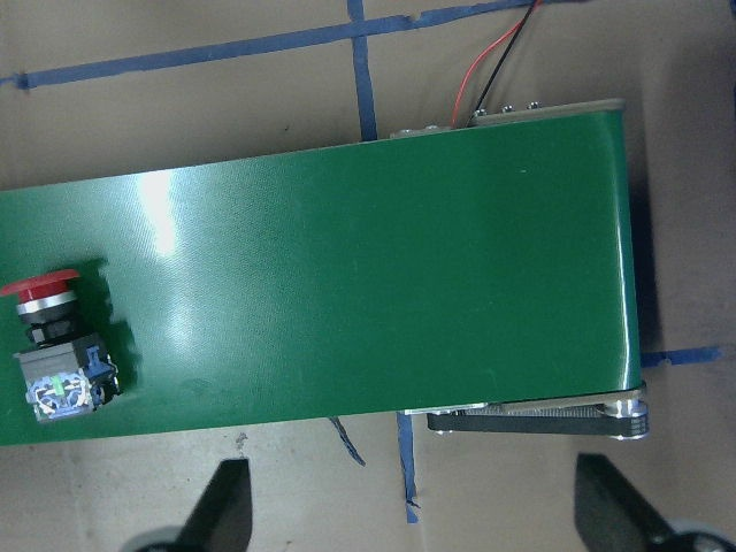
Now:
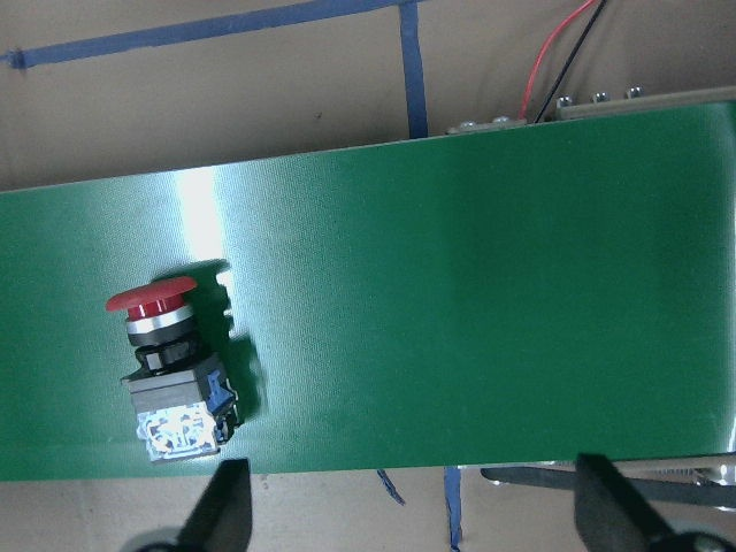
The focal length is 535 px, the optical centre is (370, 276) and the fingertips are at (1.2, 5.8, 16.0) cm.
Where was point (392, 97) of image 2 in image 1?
[347, 112]
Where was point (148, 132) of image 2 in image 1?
[136, 143]
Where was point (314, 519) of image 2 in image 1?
[285, 483]
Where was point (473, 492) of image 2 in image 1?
[423, 451]
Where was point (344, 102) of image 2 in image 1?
[307, 117]
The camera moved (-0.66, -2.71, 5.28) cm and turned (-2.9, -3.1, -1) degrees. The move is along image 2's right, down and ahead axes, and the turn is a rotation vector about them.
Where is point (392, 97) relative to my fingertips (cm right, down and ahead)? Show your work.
Match in image 1: (347, 112)
Lens distortion: small
With the camera's turn undone = (347, 112) rotated by (2.9, 3.1, 1) degrees = (379, 82)
Disparity in y = 82 - 97 = -15 px
Pixels from centre = 82 - 276 = -194 px
Depth = (focal length * move down - pixels from centre * move ahead) / disparity = (535 * (-2.71) - (-194) * 5.28) / (-15) = (-1449.85 - (-1024.32)) / (-15) = -425.53 / (-15) = 28.4 cm
Right of the camera = (x - centre x) * depth / focal length = (392 - 370) * 28.4 / 535 = 1.2 cm
Down from the camera = (y - centre y) * depth / focal length = (97 - 276) * 28.4 / 535 = -9.5 cm
Offset = (right, down, depth) - fingertips = (1.2, -9.5, 28.4) - (1.2, 5.8, 16.0) = (0.0, -15.3, 12.4) cm
If I closed now, would that point be between the fingertips? no
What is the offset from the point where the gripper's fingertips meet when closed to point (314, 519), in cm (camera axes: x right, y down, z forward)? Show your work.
Match in image 1: (285, 483)
Lens distortion: small
With the camera's turn undone = (285, 483) rotated by (2.9, 3.1, 1) degrees = (312, 450)
Disparity in y = 450 - 519 = -69 px
Pixels from centre = 450 - 276 = 174 px
Depth = (focal length * move down - pixels from centre * move ahead) / disparity = (535 * (-2.71) - 174 * 5.28) / (-69) = (-1449.85 - 918.72) / (-69) = -2368.57 / (-69) = 34.3 cm
Right of the camera = (x - centre x) * depth / focal length = (314 - 370) * 34.3 / 535 = -3.6 cm
Down from the camera = (y - centre y) * depth / focal length = (519 - 276) * 34.3 / 535 = 15.6 cm
Offset = (right, down, depth) - fingertips = (-3.6, 15.6, 34.3) - (1.2, 5.8, 16.0) = (-4.8, 9.8, 18.3) cm
If I closed now, would that point be between the fingertips? no
